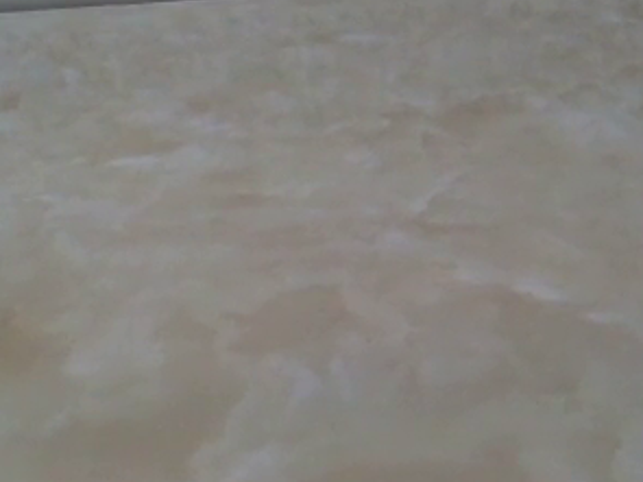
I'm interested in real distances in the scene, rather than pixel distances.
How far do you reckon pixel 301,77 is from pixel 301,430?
Around 180 mm

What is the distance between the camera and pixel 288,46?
Around 380 mm

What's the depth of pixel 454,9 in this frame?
Around 399 mm

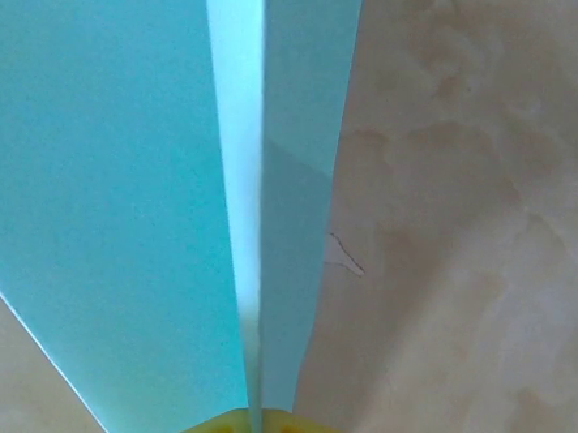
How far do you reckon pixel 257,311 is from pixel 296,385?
Around 21 mm

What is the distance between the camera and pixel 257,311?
Around 108 mm

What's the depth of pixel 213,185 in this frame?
Around 104 mm

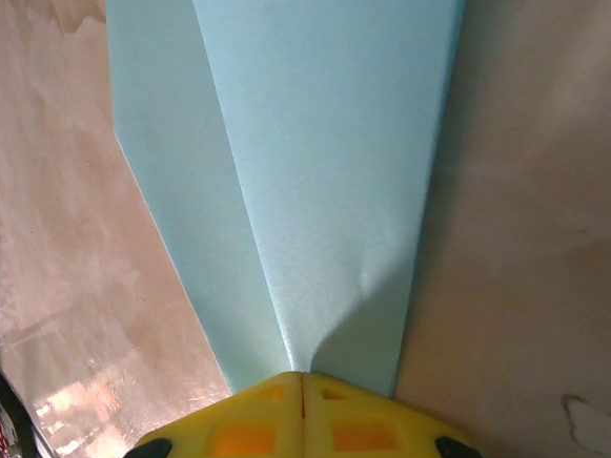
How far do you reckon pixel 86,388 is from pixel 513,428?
Around 203 mm

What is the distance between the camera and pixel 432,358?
Around 71 mm

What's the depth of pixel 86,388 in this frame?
Around 201 mm

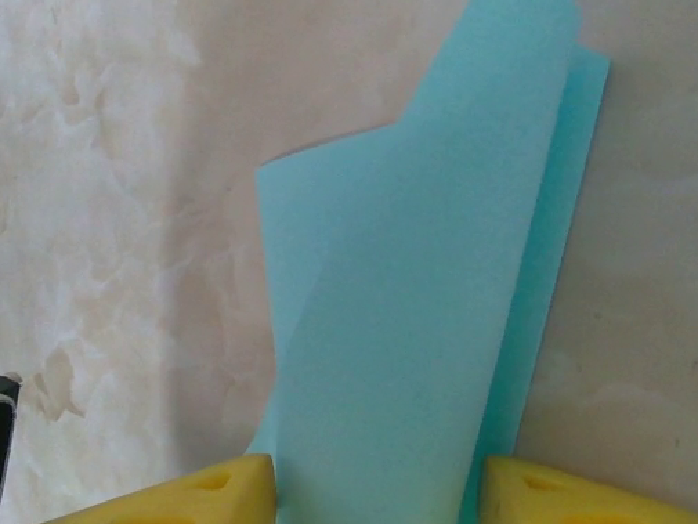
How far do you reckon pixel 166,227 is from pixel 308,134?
Around 60 mm

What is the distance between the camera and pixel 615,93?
Around 75 mm

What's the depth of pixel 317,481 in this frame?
Around 104 mm

